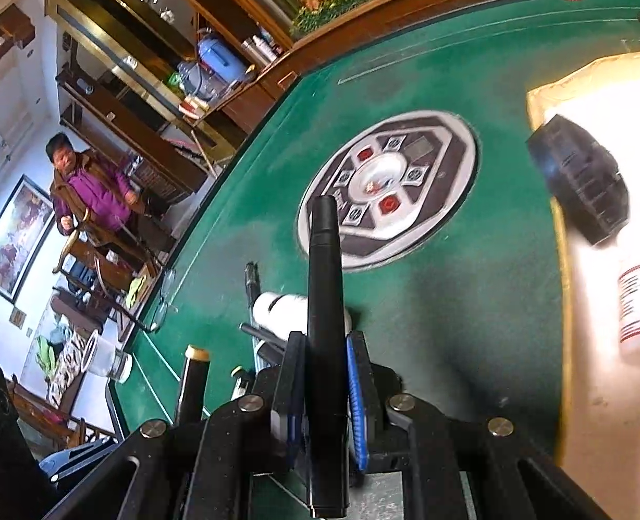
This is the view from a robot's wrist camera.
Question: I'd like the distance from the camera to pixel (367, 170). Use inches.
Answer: 12 inches

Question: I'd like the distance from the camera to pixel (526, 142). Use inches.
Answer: 8 inches

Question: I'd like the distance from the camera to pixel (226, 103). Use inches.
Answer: 64 inches

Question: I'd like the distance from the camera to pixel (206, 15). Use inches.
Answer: 49 inches

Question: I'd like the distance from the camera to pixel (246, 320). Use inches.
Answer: 12 inches

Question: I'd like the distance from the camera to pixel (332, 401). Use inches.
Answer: 4 inches

